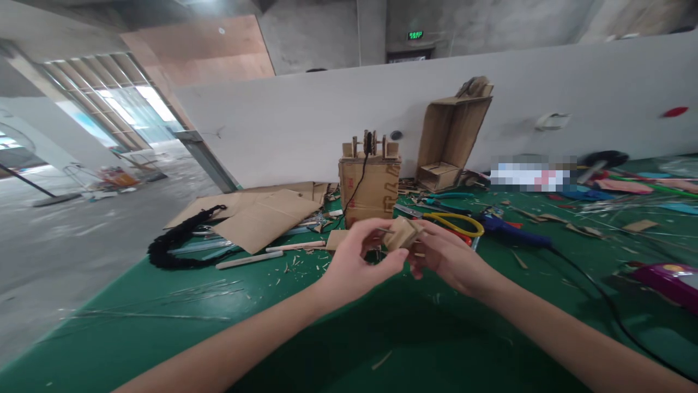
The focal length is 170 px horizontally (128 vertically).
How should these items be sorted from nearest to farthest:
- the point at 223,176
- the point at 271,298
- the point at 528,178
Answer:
1. the point at 271,298
2. the point at 528,178
3. the point at 223,176

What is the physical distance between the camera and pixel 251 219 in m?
0.441

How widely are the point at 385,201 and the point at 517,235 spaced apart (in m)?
0.264

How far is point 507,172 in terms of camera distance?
51.2 centimetres

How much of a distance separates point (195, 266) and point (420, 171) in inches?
25.15

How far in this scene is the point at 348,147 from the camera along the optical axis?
0.271m

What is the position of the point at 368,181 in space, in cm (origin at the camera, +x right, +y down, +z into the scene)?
(3.6, -3.6, 29.4)

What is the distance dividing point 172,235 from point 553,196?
0.966 m

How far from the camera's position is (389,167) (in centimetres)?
27.1

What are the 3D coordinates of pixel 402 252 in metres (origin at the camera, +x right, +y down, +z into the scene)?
(0.061, 0.081, 0.188)

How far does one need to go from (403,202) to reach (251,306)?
0.435m

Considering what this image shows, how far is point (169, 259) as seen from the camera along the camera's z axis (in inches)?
14.13

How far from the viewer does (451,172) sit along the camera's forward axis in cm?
46.4

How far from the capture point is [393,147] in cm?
26.5

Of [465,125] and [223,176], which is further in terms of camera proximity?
[223,176]

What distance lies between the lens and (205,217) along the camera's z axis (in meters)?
0.481

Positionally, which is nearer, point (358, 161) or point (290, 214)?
point (358, 161)

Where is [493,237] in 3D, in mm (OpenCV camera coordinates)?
(281, 102, 330)

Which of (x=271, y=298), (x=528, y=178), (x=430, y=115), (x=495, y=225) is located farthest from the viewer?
(x=528, y=178)

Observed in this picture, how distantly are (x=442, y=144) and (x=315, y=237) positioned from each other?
449 millimetres

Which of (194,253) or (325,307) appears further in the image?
(194,253)

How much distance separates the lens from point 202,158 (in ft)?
1.751

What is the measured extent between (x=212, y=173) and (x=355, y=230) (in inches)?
23.95
